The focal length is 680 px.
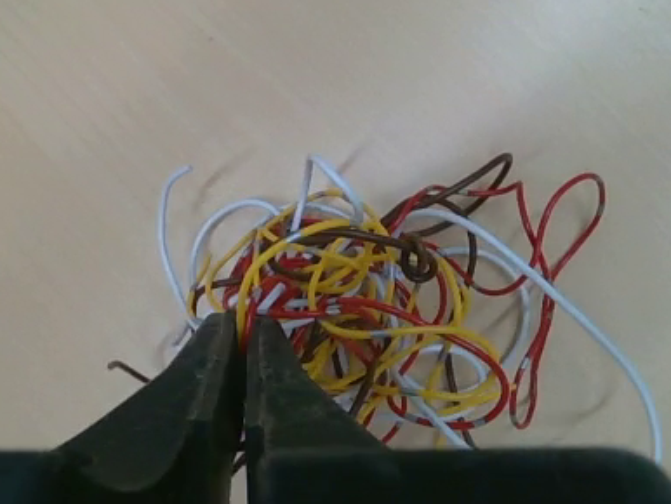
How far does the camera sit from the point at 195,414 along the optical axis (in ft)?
0.292

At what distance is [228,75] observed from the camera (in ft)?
0.649

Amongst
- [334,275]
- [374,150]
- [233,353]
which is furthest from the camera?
[374,150]

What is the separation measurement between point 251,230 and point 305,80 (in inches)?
1.80

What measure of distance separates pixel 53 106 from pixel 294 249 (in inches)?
3.79

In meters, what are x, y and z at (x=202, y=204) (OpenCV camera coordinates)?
(-0.040, -0.014, 0.201)

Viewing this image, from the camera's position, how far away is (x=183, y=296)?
20.4cm

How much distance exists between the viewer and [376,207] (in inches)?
7.63

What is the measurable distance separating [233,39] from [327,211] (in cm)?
5.8

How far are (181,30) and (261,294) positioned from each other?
8.7 centimetres

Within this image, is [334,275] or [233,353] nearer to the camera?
[233,353]

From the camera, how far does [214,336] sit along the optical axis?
126mm

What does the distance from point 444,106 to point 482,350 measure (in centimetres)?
6.7

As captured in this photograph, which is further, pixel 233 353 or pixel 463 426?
pixel 463 426

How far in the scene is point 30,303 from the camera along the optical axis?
0.212m

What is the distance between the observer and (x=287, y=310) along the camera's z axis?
167 mm

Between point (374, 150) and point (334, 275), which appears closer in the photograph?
point (334, 275)

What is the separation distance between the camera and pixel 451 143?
0.190m

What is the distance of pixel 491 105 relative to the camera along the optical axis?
188 mm

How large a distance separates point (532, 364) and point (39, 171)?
15.9 cm

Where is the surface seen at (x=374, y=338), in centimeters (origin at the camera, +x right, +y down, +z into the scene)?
(0.9, 2.1, 17.1)

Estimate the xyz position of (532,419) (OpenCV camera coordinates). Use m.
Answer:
(0.054, 0.046, 0.191)

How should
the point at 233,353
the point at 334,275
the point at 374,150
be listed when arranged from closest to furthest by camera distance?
1. the point at 233,353
2. the point at 334,275
3. the point at 374,150
